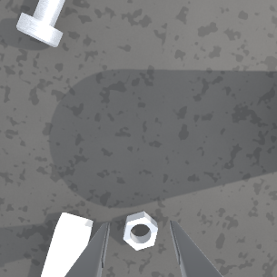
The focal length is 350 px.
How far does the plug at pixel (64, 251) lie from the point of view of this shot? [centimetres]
About 17.5 centimetres from the camera.
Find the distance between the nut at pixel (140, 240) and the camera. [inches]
7.1 inches.
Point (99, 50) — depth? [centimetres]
Approximately 16.9 centimetres.
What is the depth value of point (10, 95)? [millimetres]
171 millimetres, roughly.
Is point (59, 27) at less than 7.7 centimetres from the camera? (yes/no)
no
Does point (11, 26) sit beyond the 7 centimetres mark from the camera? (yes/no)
yes
